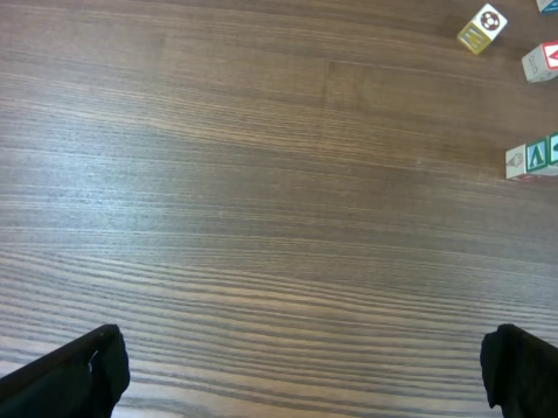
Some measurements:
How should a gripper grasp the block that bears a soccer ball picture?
Gently, by two opposite sides.
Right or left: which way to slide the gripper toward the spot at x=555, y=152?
right
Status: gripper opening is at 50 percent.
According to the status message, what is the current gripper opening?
50 percent.
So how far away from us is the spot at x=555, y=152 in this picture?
334 mm
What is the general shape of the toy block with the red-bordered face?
A cube.
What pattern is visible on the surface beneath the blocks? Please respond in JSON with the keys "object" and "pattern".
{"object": "surface", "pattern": "wood grain"}
